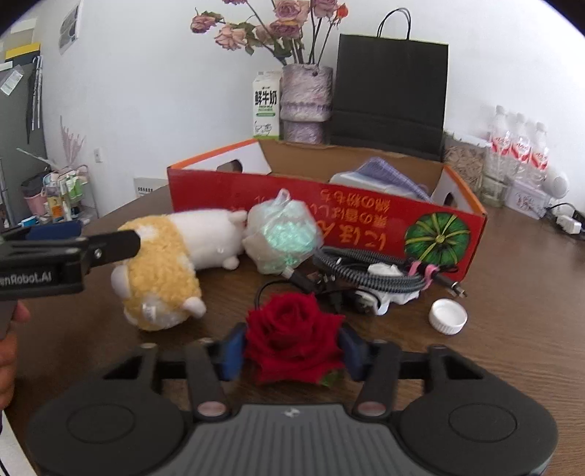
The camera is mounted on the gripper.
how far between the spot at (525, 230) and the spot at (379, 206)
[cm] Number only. 37.2
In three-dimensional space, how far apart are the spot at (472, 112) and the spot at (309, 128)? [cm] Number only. 42.2
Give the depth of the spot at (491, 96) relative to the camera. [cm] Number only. 43.3
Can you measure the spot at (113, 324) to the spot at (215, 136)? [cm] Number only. 82.3
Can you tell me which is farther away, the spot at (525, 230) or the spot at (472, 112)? spot at (472, 112)
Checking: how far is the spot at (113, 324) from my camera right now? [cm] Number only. 17.1
